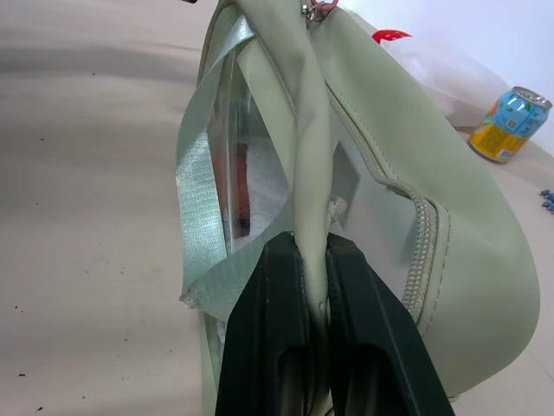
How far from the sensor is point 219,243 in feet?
0.597

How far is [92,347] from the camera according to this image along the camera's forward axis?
0.612ft

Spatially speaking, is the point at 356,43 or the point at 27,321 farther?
the point at 27,321

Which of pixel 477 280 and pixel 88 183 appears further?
pixel 88 183

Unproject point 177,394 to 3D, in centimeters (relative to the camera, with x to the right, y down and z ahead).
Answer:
(-5.1, 10.0, 18.1)

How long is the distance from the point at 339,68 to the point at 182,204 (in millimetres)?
107

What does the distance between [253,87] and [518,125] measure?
0.454 metres

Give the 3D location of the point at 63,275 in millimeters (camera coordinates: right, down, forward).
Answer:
(-130, 41, 210)

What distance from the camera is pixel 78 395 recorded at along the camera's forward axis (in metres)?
0.170

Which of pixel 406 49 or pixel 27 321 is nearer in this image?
pixel 27 321

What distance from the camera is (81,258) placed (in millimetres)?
221

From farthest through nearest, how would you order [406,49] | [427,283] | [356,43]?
[406,49] > [356,43] > [427,283]

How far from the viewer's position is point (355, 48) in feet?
0.452

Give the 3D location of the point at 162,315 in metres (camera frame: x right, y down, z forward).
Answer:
(-0.068, 0.065, 0.208)

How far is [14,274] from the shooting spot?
20.3 cm

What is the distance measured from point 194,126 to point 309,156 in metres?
0.117

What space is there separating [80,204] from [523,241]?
0.263m

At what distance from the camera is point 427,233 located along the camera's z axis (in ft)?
0.281

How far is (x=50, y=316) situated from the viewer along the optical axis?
0.630 ft

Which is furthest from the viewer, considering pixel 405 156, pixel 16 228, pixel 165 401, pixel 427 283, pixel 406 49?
pixel 406 49

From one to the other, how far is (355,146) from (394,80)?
0.029 m

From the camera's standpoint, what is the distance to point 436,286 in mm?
81
